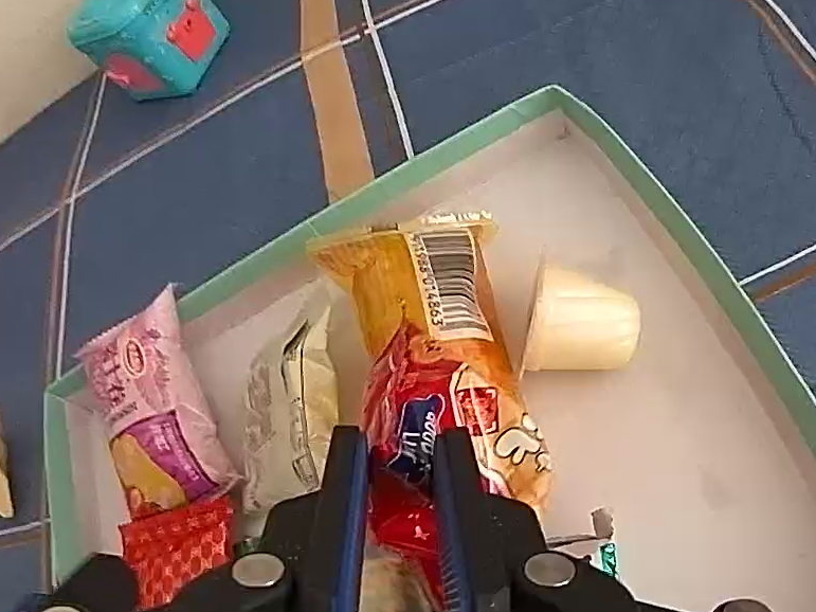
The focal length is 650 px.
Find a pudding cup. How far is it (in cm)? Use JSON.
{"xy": [586, 321], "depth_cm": 20.3}
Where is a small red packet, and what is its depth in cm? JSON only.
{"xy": [408, 417], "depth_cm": 13.3}
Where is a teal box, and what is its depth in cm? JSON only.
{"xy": [153, 24], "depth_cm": 38.3}
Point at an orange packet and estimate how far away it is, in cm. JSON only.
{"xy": [429, 300], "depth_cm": 21.1}
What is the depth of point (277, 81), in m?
0.38
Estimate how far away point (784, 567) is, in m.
0.16
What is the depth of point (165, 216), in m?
0.37
